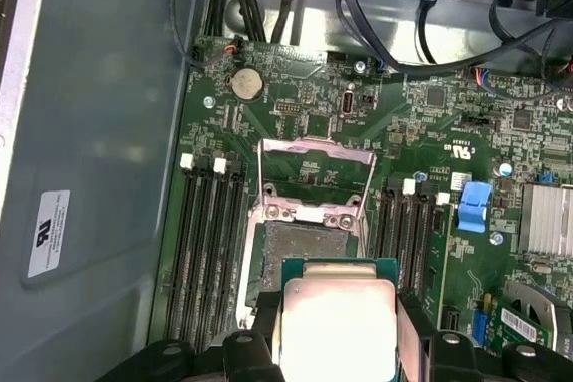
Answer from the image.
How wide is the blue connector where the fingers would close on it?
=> approximately 1.7 centimeters
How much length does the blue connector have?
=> approximately 3.1 centimeters
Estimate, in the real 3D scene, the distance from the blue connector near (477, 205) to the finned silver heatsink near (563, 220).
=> approximately 5.2 centimeters
